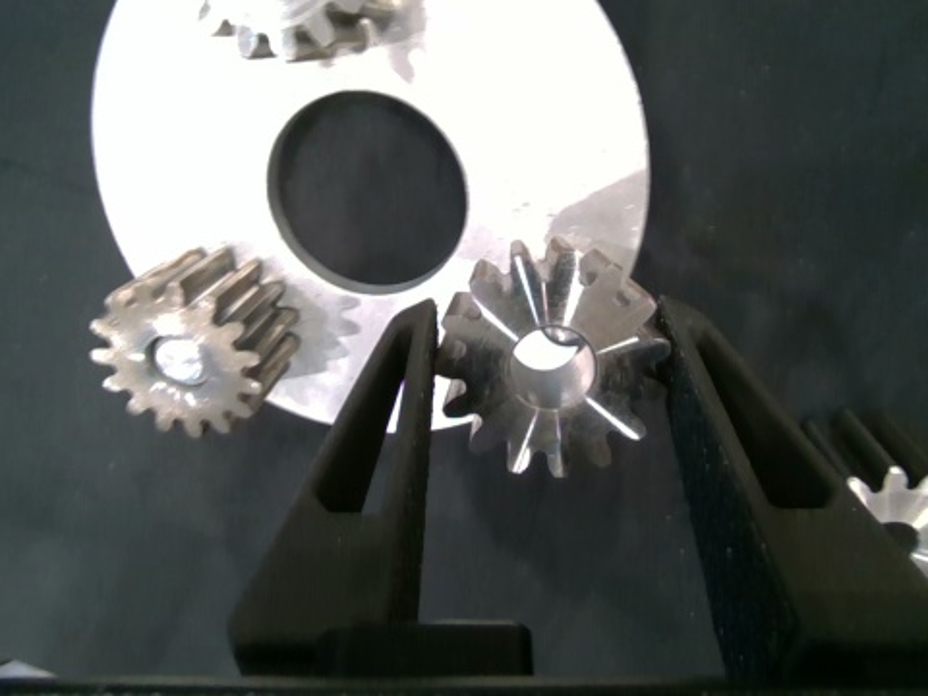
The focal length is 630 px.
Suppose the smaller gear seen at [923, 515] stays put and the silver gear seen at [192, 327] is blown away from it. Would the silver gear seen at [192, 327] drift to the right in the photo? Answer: no
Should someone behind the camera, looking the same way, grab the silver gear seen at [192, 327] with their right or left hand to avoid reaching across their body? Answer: left
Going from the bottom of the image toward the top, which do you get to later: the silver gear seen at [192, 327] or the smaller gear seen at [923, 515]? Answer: the silver gear
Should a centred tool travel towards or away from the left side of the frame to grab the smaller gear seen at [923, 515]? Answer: away from
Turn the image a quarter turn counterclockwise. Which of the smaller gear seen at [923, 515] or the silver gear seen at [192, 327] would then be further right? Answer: the smaller gear
